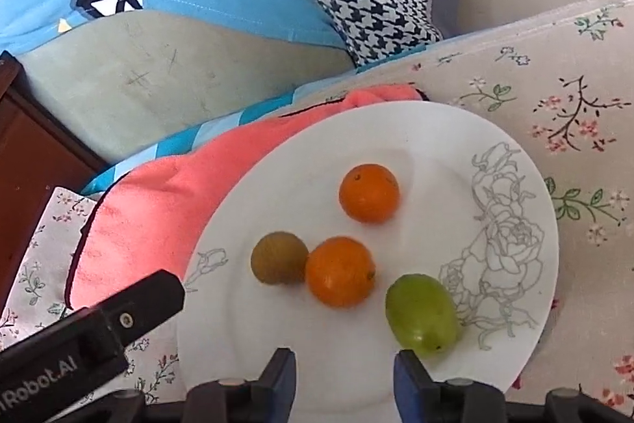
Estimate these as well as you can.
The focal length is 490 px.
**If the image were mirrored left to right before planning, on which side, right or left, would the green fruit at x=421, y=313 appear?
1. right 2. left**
2

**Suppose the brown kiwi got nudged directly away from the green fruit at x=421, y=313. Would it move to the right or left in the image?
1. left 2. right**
1

